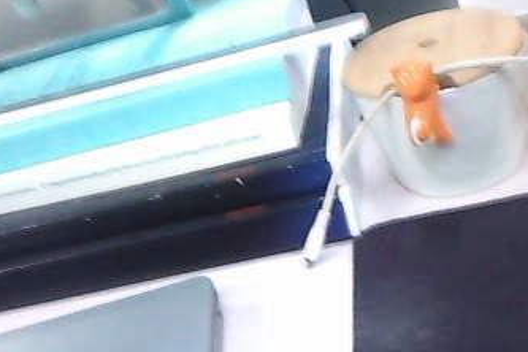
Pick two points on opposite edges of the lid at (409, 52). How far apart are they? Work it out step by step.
Actual size ~ 10.2 cm
Edges: (344, 72), (517, 19)
Size in the image = sqrt((517 - 344)**2 + (72 - 19)**2) = 181 px
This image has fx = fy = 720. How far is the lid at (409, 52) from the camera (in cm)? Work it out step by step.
Depth = focal length * actual size / size in the image = 720 * 10.2 / 181 = 40.6 cm
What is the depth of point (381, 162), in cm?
46.5
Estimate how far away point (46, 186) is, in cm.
44.4
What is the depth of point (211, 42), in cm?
47.0
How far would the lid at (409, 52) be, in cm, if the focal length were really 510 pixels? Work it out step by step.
Depth = focal length * actual size / size in the image = 510 * 10.2 / 181 = 28.7 cm
